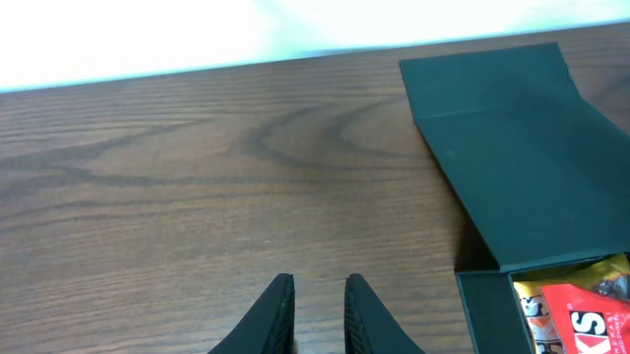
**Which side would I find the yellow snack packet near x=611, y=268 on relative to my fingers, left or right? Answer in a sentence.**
Measured against the claw, the yellow snack packet near x=611, y=268 lies right.

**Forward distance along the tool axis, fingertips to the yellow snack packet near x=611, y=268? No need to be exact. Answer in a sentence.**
Measured along the approach axis, the fingertips are short of the yellow snack packet near x=611, y=268 by 6 inches.

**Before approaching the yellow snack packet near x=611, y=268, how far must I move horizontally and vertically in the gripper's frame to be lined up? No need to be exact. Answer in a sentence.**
The sideways and vertical offset from the gripper's axis to the yellow snack packet near x=611, y=268 is 10 inches to the right and 5 inches down.

